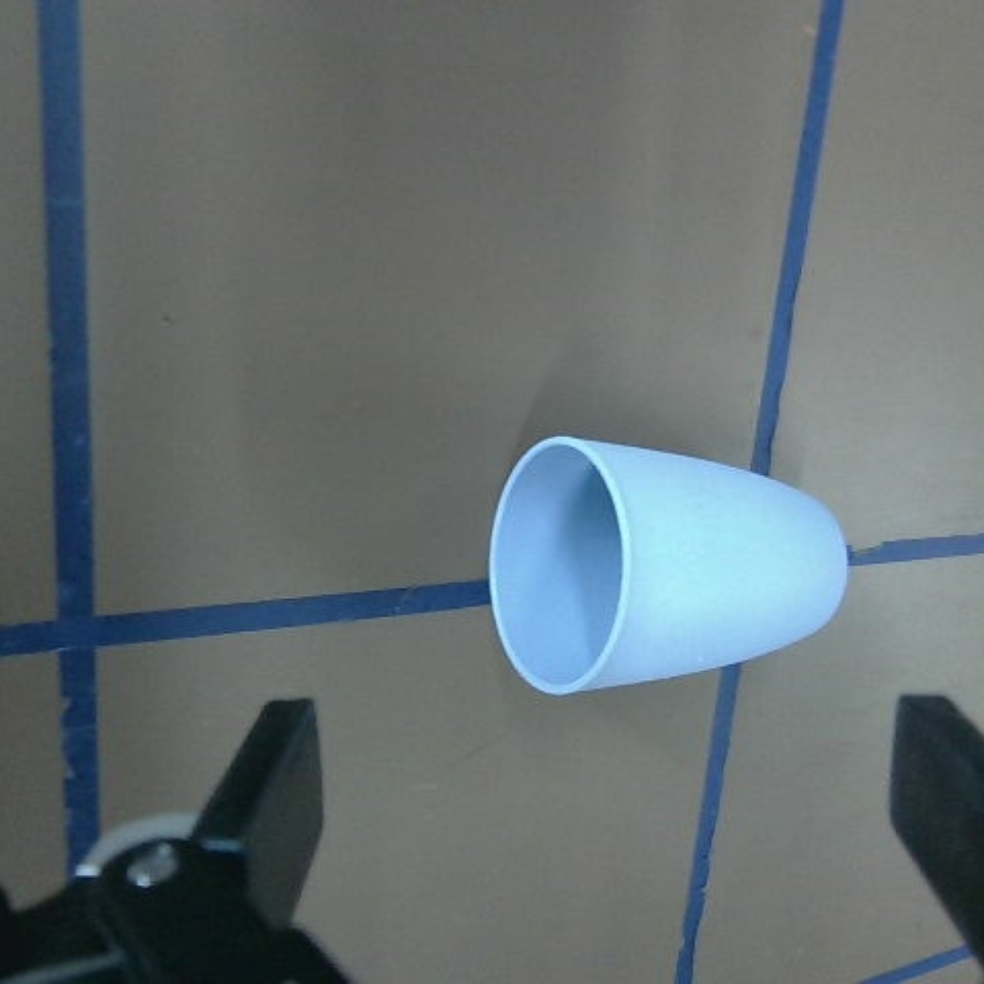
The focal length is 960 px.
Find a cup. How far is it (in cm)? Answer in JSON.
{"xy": [644, 564], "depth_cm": 26.6}
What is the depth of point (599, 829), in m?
0.386
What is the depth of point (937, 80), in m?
0.355
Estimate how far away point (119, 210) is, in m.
0.256
